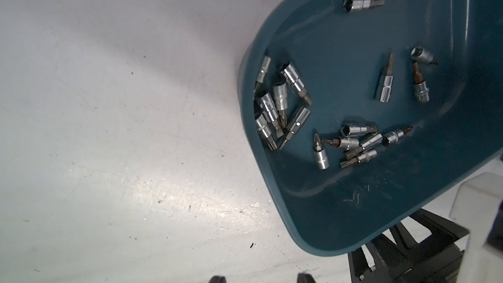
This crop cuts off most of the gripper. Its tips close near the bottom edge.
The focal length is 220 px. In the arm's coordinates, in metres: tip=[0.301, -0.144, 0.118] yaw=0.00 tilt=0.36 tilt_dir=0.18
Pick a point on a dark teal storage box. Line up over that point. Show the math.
Dark teal storage box: pixel (482, 14)
Where the gripper would land: (206, 173)
Error right in the picture ≈ 0.243 m
Error up in the picture ≈ 0.115 m
Picture right, in the arm's axes = (cos(yaw), sin(yaw)) = (cos(0.00), sin(0.00)) = (1.000, 0.000)
Picture up, in the arm's axes = (-sin(yaw), cos(yaw)) = (0.000, 1.000)
Move = error right · picture right + error up · picture up = 0.243 · (1.000, 0.000) + 0.115 · (0.000, 1.000) = (0.243, 0.115) m
Target = tip + move = (0.301, -0.144) + (0.243, 0.115) = (0.544, -0.029) m
Distance to move = √(0.243² + 0.115²) = 0.269 m
Lined up already (within 0.02 m)? 0.269 ≥ 0.02, so no
